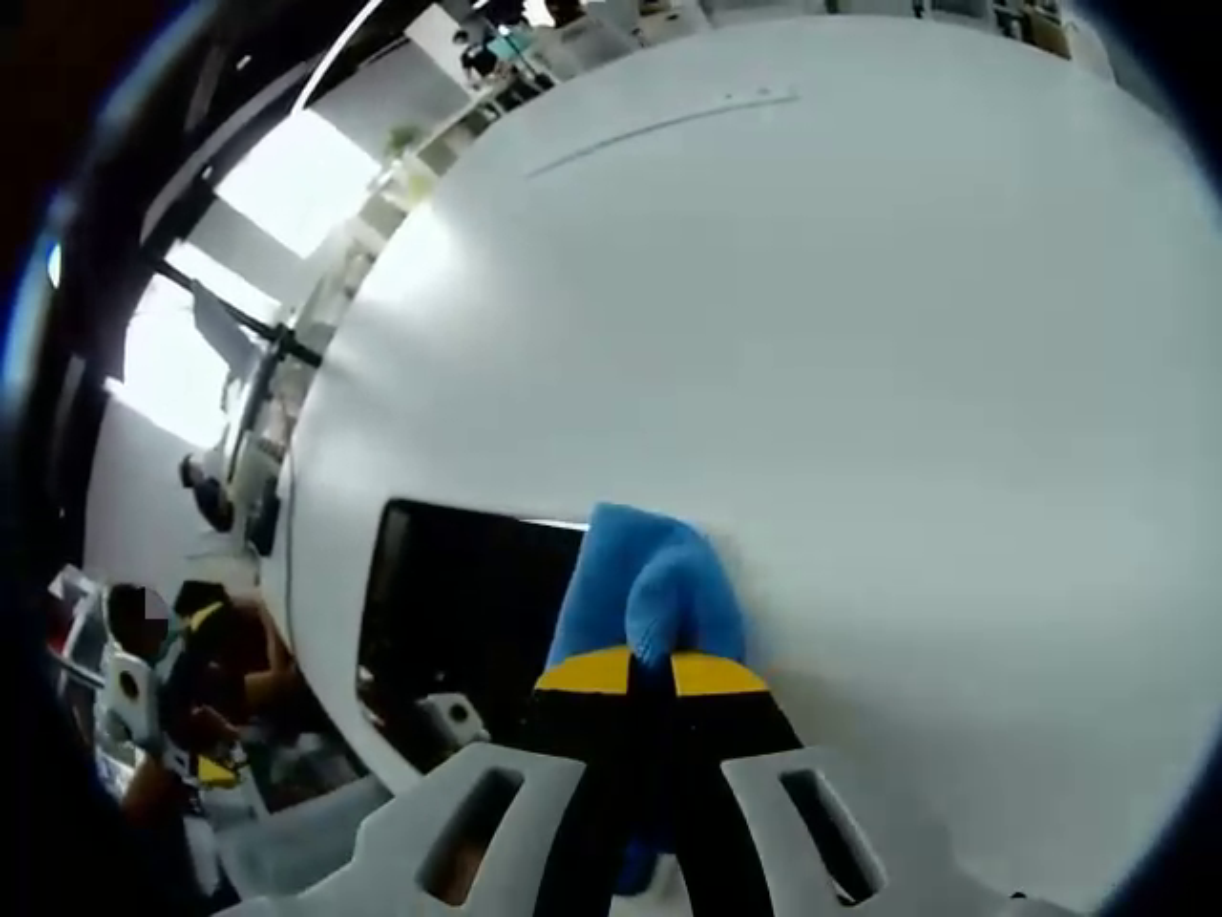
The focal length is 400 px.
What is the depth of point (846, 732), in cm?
9.3
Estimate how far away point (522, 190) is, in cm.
35.0
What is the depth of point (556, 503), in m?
0.175
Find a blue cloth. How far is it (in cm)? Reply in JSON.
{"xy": [652, 591], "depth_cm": 10.7}
